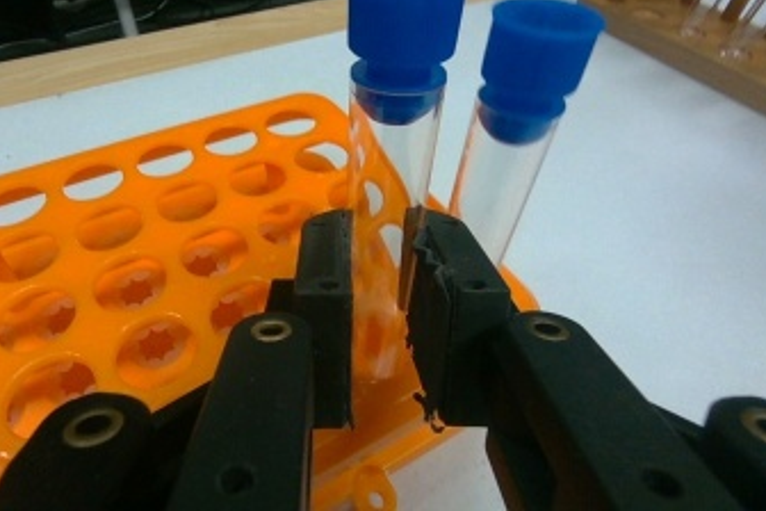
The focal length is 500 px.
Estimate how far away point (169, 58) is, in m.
0.34
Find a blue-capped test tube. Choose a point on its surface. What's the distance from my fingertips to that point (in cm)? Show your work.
Where the fingertips would meet: at (375, 270), depth ≈ 11.4 cm
Blue-capped test tube: at (546, 30), depth ≈ 7.1 cm
Forward = object depth - fingertip depth = 7.1 - 11.4 = -4.3 cm
Right of the fingertips ≈ 2.1 cm
Down from the fingertips ≈ -3.7 cm
Distance = √(forward² + right² + down²) = √((-4.3)² + 2.1² + (-3.7)²) = 6.0 cm
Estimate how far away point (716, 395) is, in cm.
15.9
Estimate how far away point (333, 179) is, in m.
0.15
